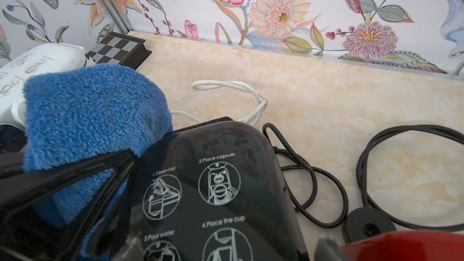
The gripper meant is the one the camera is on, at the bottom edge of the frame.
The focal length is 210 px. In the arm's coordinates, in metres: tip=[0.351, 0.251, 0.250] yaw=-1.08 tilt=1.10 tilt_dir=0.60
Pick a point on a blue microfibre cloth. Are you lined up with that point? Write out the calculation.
Blue microfibre cloth: pixel (96, 110)
Where the gripper would land, going straight down: (229, 253)
Offset right in the image ≈ -0.074 m
Offset up in the image ≈ 0.067 m
Image right, in the arm's axes = (cos(yaw), sin(yaw)) = (cos(-1.08), sin(-1.08)) = (0.471, -0.882)
Image up, in the arm's axes = (-sin(yaw), cos(yaw)) = (0.882, 0.471)
Move = offset right * image right + offset up * image up = -0.074 * (0.471, -0.882) + 0.067 * (0.882, 0.471) = (0.024, 0.097) m
Goal = tip + move = (0.351, 0.251) + (0.024, 0.097) = (0.375, 0.348) m
Distance to move = sqrt(0.024^2 + 0.097^2) = 0.100 m
Lined up (within 0.02 m)? 0.100 >= 0.02, so no
